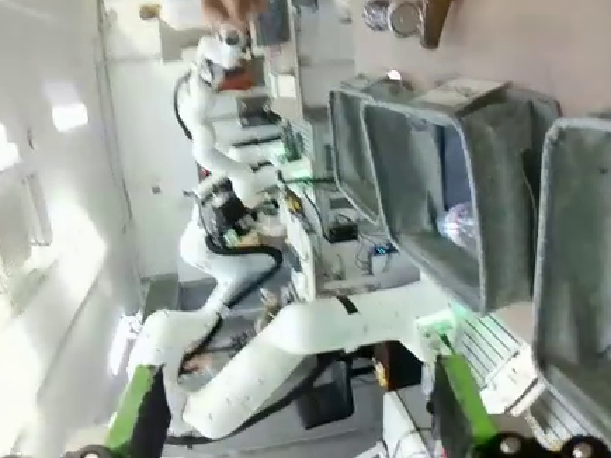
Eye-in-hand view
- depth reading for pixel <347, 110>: 1.02 m
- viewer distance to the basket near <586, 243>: 0.38 m
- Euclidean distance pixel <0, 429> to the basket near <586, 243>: 2.84 m
